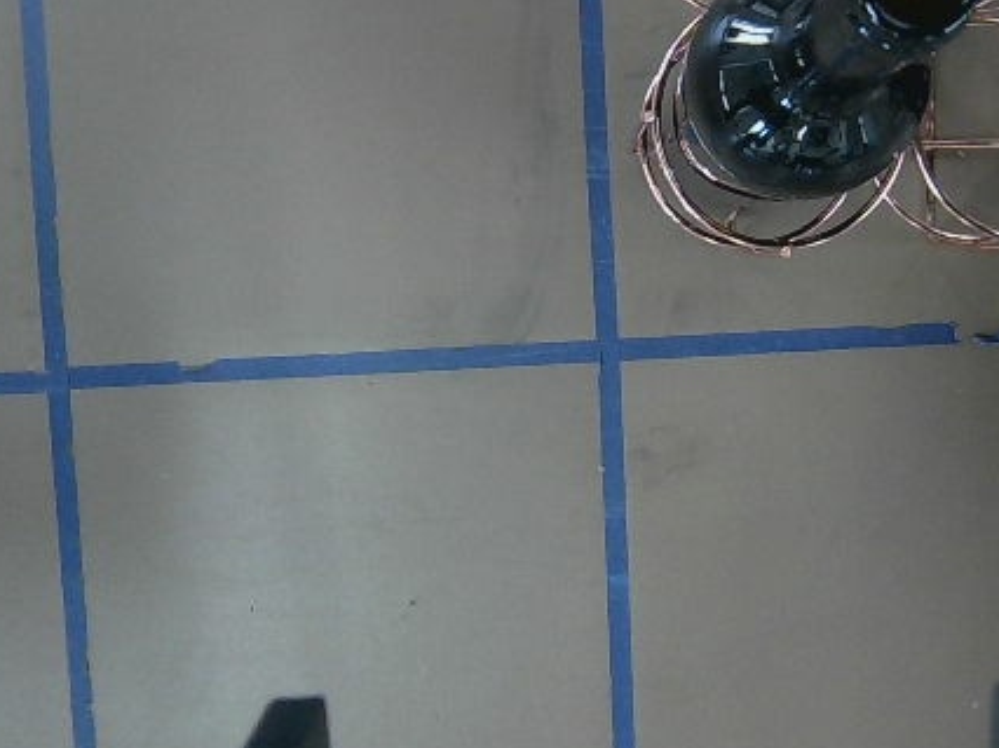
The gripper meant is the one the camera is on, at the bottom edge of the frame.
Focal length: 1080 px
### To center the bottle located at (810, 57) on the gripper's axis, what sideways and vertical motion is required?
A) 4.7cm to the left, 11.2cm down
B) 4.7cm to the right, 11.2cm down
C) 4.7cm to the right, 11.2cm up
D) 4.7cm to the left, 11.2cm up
C)

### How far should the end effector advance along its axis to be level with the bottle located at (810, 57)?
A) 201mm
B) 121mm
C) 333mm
B)

